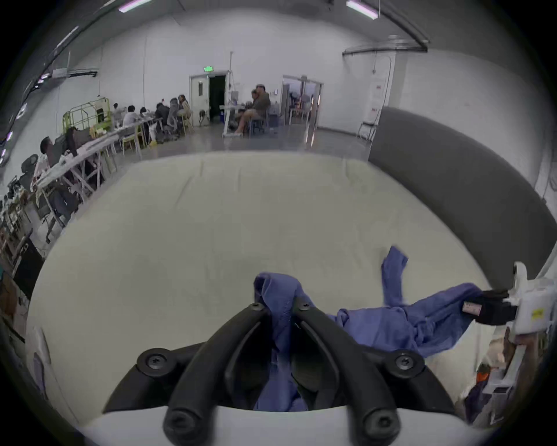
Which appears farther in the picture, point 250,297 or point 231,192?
point 231,192

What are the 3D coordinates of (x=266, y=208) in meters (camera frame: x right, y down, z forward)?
(-0.041, -0.050, 0.547)

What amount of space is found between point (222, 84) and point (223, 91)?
0.946ft

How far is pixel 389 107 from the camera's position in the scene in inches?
33.17

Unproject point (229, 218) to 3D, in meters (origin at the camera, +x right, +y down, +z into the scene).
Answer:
(-0.152, -0.016, 0.491)

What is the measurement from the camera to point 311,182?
738 mm

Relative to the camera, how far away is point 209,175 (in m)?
0.707

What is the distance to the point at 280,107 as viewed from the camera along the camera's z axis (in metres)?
5.415

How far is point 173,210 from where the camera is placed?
49.3cm

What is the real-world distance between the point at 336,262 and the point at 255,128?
453.7 cm

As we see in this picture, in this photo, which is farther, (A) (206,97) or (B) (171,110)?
(A) (206,97)

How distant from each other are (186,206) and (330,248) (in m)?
0.489

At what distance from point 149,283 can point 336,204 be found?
0.654 metres

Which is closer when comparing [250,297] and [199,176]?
[250,297]

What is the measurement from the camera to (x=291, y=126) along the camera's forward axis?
19.062 feet

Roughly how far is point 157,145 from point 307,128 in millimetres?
5430

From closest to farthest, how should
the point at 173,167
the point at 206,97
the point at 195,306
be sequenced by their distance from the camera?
the point at 195,306
the point at 173,167
the point at 206,97

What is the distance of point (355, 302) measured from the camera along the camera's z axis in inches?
12.57

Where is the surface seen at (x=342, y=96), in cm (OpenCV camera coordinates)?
(272.0, -546.1, 540.3)

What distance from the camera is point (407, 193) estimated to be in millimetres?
830

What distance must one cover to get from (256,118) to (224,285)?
12.848 ft

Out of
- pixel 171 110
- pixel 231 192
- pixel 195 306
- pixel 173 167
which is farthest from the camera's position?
pixel 171 110

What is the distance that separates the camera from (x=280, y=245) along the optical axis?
430 mm
